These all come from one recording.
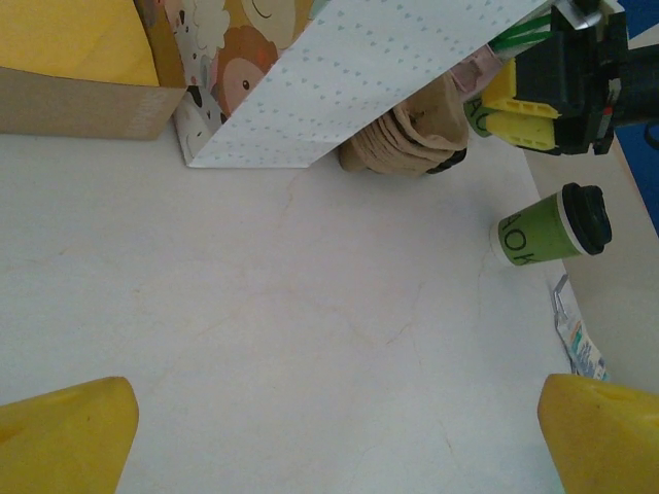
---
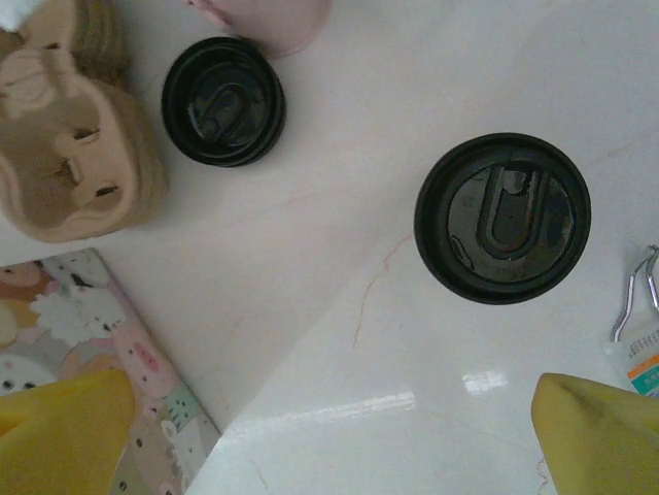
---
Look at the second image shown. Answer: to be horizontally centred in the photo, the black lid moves left.
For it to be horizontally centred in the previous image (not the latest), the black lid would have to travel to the left.
